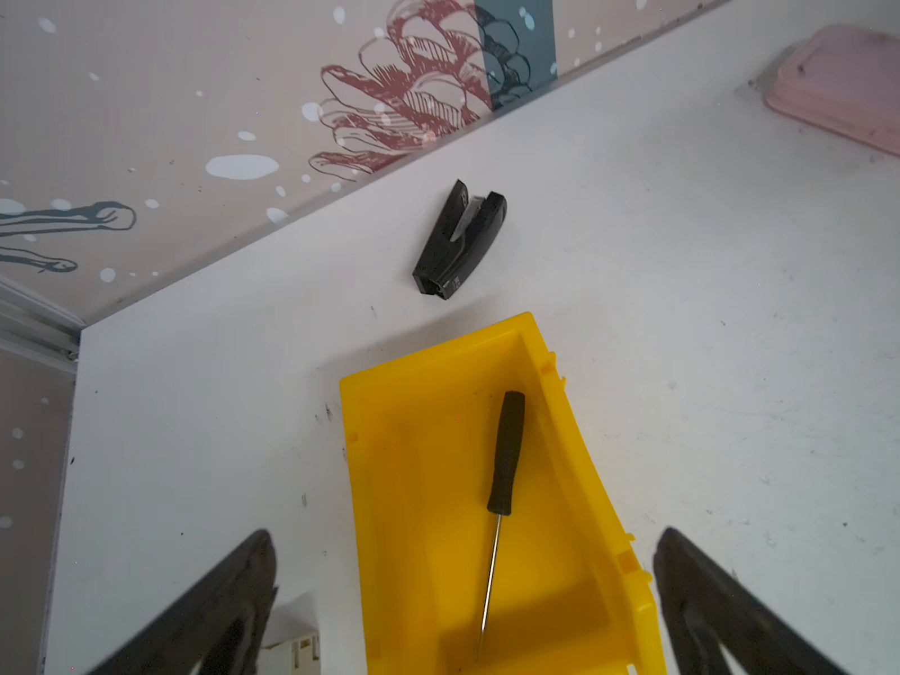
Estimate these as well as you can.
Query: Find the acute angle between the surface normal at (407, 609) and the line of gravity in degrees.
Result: Roughly 89 deg.
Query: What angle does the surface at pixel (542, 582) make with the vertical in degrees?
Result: Roughly 89 deg.
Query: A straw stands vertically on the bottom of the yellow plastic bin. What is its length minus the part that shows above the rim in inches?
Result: Roughly 3.0 inches.
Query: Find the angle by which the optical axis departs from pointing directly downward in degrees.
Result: Roughly 29 deg.
